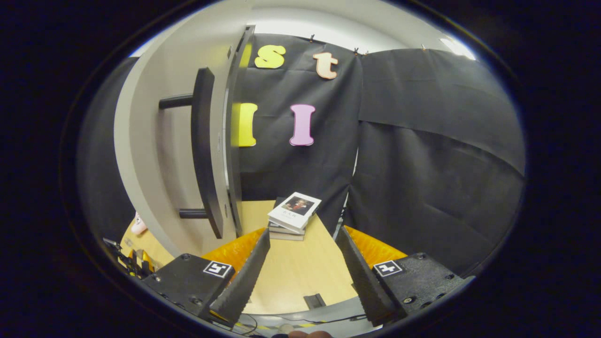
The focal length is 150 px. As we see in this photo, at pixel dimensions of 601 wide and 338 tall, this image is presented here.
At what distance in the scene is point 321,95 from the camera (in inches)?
29.59

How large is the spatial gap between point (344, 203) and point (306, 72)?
3.526 ft

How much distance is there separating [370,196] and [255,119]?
0.881 meters

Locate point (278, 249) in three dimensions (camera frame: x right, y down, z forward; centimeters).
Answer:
(-9.5, 34.2, 52.1)

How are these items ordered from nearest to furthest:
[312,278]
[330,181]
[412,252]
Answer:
[312,278] < [412,252] < [330,181]

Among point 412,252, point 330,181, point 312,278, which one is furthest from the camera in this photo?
point 330,181

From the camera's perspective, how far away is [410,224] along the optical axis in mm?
625

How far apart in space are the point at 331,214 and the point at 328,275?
740 millimetres

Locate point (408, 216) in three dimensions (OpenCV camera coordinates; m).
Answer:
(0.578, 0.268, 0.639)

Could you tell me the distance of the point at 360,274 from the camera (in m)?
0.073

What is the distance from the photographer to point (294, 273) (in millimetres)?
418

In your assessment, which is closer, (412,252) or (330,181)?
(412,252)

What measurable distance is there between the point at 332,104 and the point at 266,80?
0.419 meters

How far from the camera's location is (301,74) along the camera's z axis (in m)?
0.689

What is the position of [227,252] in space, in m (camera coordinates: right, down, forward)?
(-0.058, 0.069, 0.090)

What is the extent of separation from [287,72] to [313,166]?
66.9 centimetres

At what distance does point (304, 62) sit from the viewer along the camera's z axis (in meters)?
0.654

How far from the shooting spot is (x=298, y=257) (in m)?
0.491

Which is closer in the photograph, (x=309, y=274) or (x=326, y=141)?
(x=309, y=274)

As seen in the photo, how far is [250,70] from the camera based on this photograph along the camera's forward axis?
621 millimetres

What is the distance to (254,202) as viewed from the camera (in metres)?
0.799

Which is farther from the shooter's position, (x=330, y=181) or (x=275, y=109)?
(x=330, y=181)

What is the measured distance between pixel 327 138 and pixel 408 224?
2.456ft
